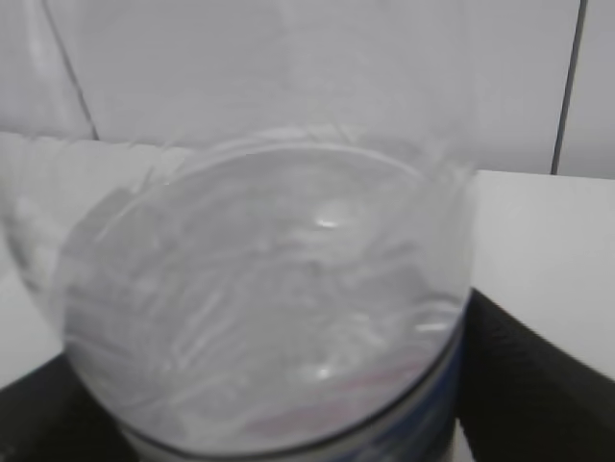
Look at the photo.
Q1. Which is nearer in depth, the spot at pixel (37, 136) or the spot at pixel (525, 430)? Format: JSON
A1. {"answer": "spot at pixel (525, 430)"}

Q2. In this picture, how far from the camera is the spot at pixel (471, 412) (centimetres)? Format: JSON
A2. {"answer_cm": 9.6}

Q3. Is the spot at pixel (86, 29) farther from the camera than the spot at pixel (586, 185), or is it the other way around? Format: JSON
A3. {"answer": "spot at pixel (86, 29)"}

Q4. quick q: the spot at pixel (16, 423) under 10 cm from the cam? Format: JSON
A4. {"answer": true}

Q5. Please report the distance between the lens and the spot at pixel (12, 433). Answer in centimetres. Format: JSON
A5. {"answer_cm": 6.3}

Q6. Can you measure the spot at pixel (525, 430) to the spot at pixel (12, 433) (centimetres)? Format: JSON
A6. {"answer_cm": 7.7}

